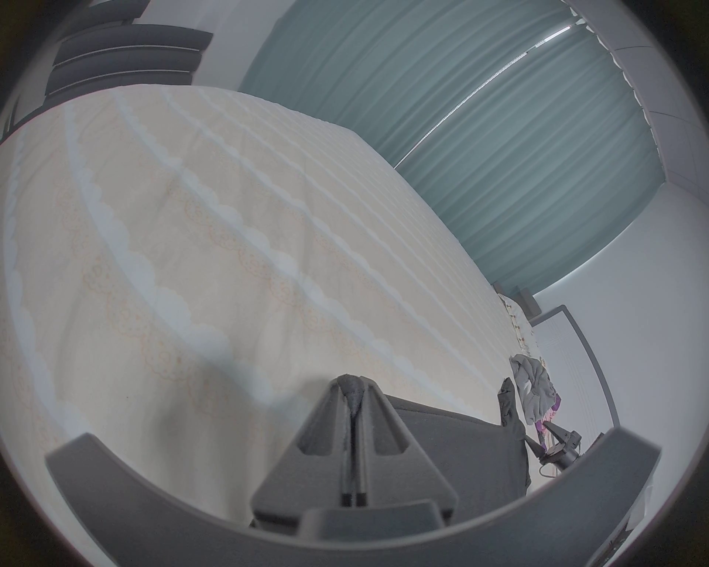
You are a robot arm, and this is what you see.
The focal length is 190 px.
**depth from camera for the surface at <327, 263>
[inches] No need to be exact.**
7 in.

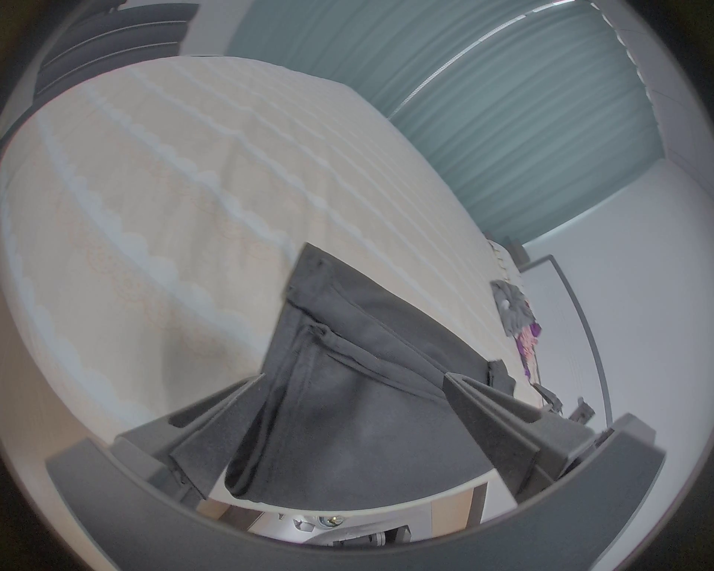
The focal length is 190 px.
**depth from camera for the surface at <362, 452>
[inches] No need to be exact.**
5 in.

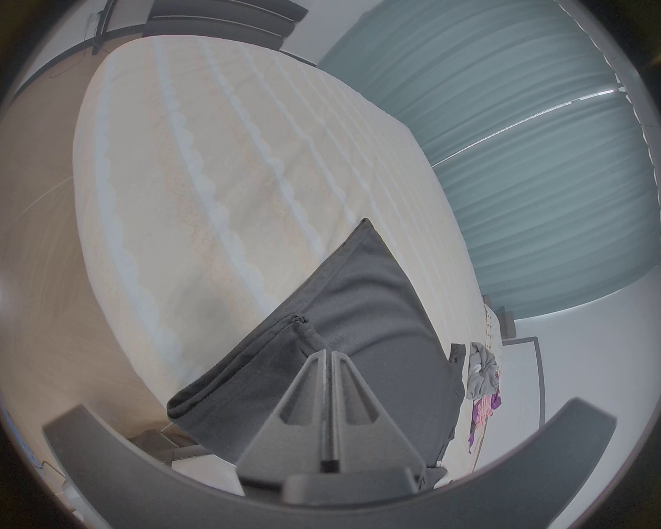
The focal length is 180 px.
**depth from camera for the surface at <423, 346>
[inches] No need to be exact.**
11 in.

